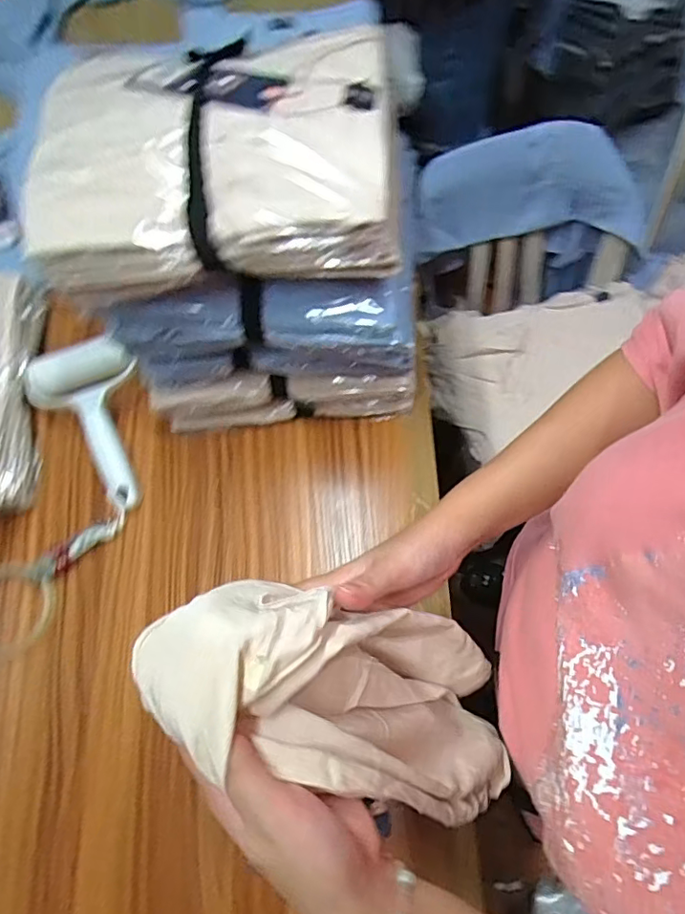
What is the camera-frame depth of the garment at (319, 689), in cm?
35.1
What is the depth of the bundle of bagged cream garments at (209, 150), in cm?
40.1
